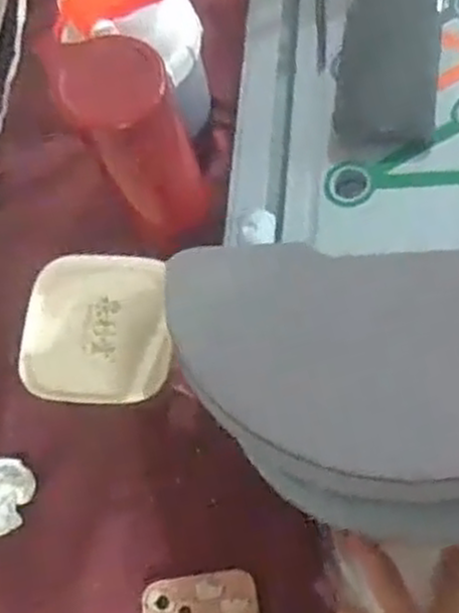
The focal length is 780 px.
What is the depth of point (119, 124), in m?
0.492
